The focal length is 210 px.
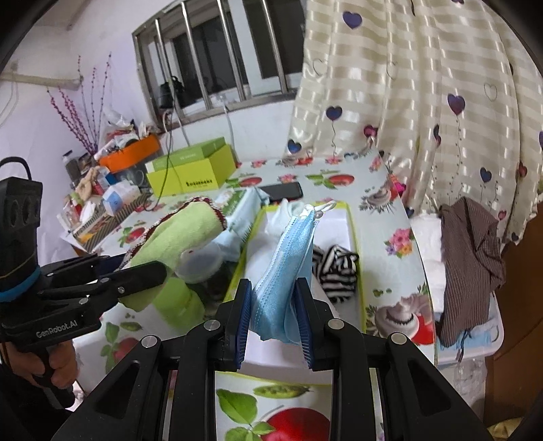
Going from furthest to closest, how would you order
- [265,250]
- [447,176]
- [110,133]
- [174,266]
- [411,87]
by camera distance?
[110,133] → [447,176] → [411,87] → [265,250] → [174,266]

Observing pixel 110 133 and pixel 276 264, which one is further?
pixel 110 133

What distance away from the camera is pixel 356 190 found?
43.1 centimetres

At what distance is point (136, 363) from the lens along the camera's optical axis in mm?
52

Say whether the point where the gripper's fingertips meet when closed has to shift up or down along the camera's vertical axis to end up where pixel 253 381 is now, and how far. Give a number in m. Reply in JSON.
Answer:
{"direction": "down", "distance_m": 0.122}

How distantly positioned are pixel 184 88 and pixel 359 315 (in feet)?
2.921

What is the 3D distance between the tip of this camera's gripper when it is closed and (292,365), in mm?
118

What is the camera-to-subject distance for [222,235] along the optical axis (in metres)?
0.301

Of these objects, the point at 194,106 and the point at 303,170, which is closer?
the point at 303,170

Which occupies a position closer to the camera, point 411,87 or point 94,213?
point 411,87

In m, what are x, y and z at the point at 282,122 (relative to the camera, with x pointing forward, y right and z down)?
(0.581, 0.035, -0.331)

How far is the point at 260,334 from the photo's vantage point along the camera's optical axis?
0.114 m

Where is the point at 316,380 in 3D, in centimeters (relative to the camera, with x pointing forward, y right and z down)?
(16.4, 4.5, 14.8)

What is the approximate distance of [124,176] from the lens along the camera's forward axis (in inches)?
27.85

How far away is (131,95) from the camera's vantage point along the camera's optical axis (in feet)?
2.052

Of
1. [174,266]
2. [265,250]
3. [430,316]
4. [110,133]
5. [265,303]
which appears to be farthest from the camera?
[110,133]

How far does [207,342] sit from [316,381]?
158 millimetres

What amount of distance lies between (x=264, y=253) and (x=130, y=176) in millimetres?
763

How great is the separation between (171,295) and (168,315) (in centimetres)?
2.6

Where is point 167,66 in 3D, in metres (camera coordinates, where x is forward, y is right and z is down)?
(0.549, -0.406, -0.643)

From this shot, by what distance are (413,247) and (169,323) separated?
339 millimetres

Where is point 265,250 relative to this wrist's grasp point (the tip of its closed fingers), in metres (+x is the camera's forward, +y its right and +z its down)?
(0.140, -0.008, -0.011)

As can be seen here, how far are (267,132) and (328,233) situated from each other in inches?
17.15

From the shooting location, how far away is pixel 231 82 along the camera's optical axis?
618mm

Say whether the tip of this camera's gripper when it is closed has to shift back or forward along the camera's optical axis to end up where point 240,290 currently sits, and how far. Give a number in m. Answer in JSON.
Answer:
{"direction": "back", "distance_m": 0.021}

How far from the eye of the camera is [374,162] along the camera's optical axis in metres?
0.449

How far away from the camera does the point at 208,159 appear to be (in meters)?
0.526
